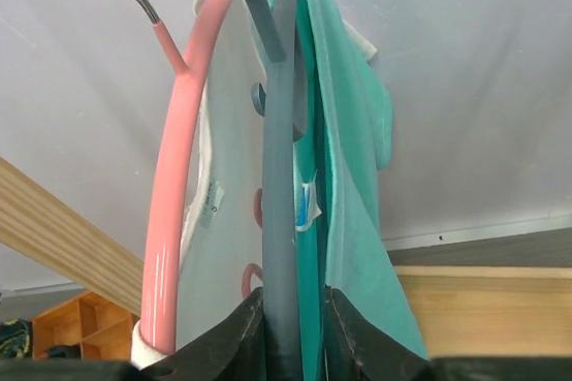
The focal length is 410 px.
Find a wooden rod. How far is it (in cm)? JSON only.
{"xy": [20, 214], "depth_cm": 27.8}
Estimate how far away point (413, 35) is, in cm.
37.4
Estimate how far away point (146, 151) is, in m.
0.497
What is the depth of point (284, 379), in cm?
11.4
